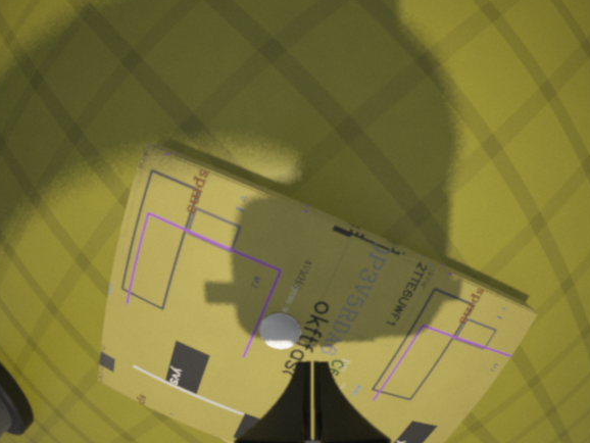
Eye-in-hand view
please estimate depth for the coin at (280, 330)
[A] 30.3 centimeters
[B] 14.8 centimeters
[C] 7.3 centimeters
[D] 61.8 centimeters
Answer:
B
What is the depth value of pixel (397, 12)?
[A] 13.2 centimeters
[B] 7.1 centimeters
[C] 24.6 centimeters
[D] 3.8 centimeters
Answer:
A
How far off is the book at (309, 269) from whoever took this picture?
[A] 14.3 centimeters
[B] 5.8 centimeters
[C] 9.2 centimeters
[D] 22.5 centimeters
Answer:
A
What's the depth to pixel (431, 1)?
[A] 4.0 centimeters
[B] 7.1 centimeters
[C] 23.3 centimeters
[D] 12.9 centimeters
Answer:
D
The coin at (280, 330) from the book at (309, 269), distance?
[A] 3.2 centimeters
[B] 6.6 centimeters
[C] 1.6 centimeters
Answer:
A
